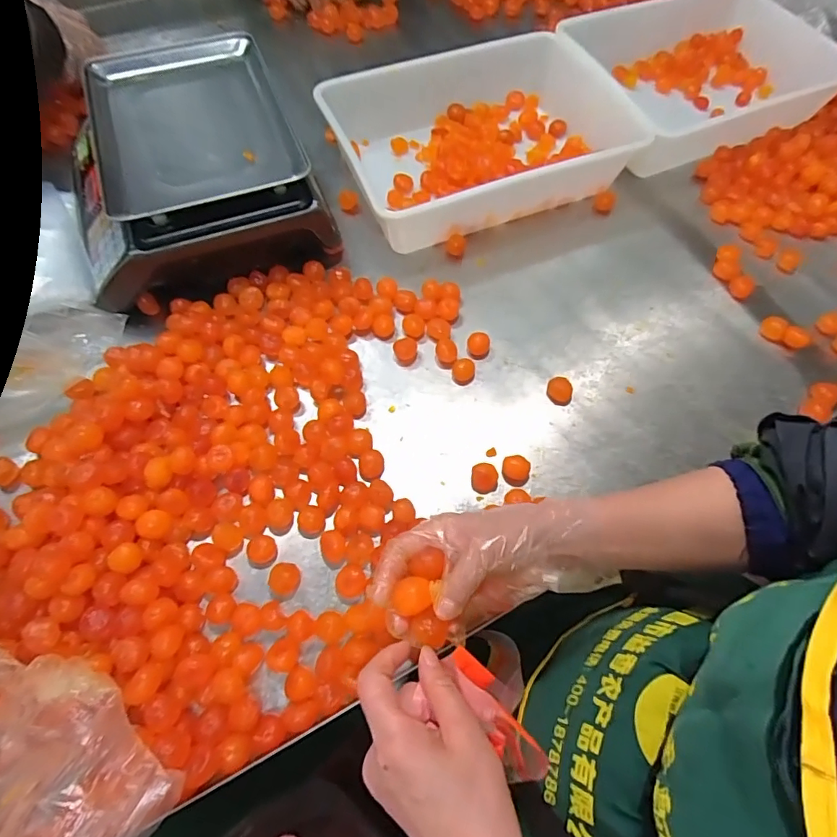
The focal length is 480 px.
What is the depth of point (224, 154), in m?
0.593
